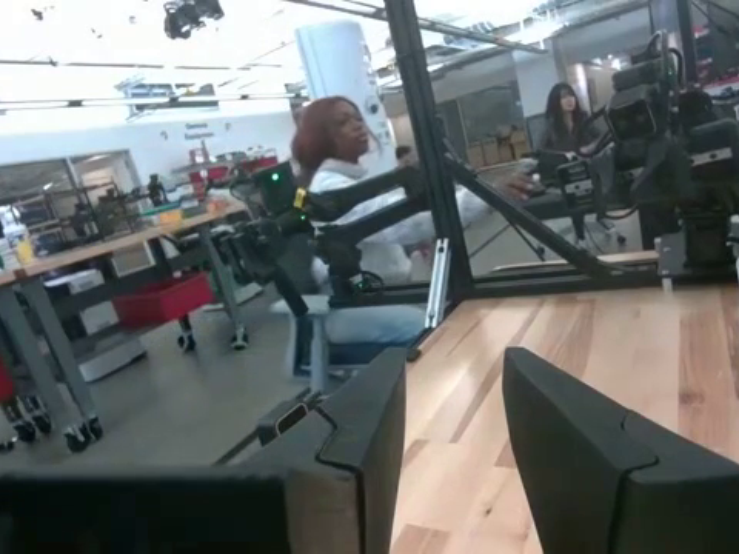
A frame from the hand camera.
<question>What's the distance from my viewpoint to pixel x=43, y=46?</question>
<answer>~4.05 meters</answer>
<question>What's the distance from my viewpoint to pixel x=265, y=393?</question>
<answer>~2.70 meters</answer>
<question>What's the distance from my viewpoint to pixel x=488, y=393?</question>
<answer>~0.51 meters</answer>
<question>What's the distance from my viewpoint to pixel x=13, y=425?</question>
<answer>~2.75 meters</answer>
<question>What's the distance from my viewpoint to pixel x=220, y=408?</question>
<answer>~2.68 meters</answer>
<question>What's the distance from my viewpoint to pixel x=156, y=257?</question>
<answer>~2.89 meters</answer>
